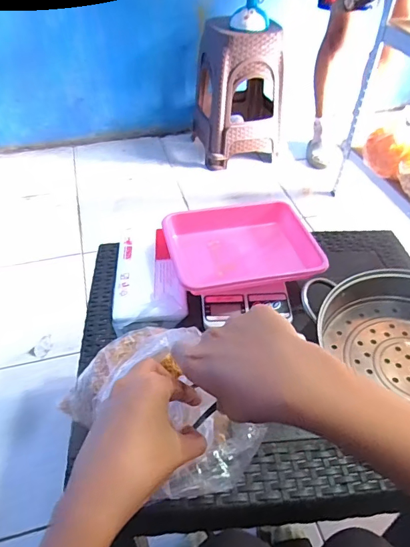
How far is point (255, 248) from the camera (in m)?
0.636
